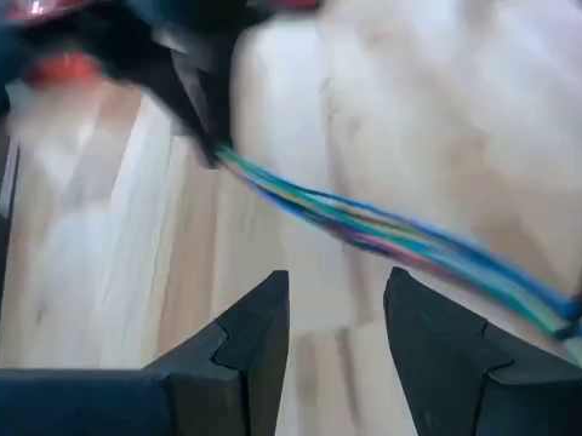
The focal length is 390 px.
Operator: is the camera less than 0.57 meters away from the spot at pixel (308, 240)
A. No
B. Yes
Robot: B.
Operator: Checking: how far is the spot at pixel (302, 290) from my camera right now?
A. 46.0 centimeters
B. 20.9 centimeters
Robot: B.
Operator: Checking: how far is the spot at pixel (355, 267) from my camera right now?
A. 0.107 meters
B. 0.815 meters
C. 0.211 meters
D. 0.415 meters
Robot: C.
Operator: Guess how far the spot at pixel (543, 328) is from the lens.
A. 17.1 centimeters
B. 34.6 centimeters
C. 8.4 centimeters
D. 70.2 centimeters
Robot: A.
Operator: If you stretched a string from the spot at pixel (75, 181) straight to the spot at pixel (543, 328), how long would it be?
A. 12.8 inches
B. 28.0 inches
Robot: A.
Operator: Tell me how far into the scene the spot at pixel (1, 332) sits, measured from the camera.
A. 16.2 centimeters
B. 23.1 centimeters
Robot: B.
